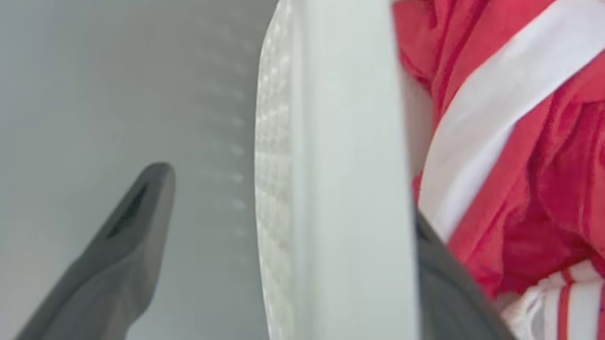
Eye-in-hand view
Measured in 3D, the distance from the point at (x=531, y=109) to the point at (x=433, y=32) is 4.7 centimeters.
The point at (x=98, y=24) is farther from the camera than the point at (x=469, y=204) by 3.3 centimeters.
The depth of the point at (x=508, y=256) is 18.7 centimeters.
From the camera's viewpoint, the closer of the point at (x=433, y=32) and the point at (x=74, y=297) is the point at (x=74, y=297).
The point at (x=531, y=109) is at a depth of 16.1 centimeters.
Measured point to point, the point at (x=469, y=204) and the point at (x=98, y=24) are 16.9 centimeters apart.
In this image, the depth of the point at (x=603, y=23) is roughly 16.4 centimeters.
